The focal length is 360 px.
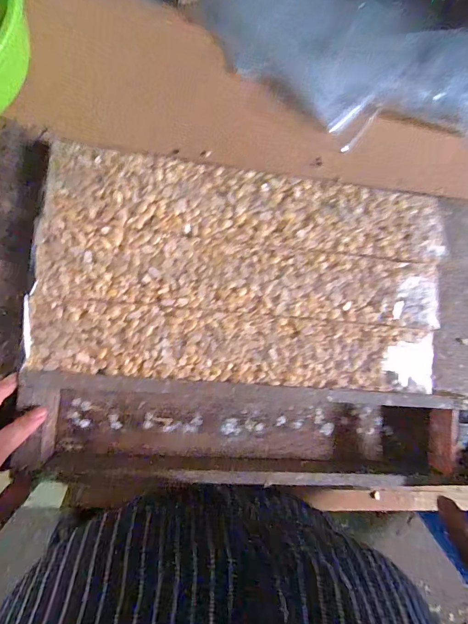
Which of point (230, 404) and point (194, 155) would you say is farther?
point (194, 155)

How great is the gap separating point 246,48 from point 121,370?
36.7cm

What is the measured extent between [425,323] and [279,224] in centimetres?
17.7

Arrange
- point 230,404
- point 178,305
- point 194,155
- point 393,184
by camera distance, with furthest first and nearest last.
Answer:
1. point 393,184
2. point 194,155
3. point 230,404
4. point 178,305

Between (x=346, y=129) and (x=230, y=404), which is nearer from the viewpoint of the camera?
(x=230, y=404)

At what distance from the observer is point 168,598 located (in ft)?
1.03

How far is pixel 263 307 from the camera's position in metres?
0.33

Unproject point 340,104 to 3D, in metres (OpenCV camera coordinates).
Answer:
(0.122, -0.238, 0.411)

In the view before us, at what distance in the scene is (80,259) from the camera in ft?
0.97

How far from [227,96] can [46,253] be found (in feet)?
0.86

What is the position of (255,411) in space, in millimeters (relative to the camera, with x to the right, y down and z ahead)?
(21, 99, 357)

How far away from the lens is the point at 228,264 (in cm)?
32.0

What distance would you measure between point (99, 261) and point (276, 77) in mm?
289

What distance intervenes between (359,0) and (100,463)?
55.8 centimetres

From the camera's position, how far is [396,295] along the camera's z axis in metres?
0.35

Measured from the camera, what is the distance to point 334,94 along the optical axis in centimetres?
40.8

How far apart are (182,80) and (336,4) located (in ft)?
0.63

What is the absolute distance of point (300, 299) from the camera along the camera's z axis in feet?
1.08

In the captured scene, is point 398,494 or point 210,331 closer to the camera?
point 210,331

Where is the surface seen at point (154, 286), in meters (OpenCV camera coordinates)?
(-0.068, -0.021, 0.307)

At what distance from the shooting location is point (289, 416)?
36.3 cm

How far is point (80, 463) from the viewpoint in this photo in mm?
325

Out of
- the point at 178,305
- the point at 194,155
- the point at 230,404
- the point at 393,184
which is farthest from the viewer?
the point at 393,184
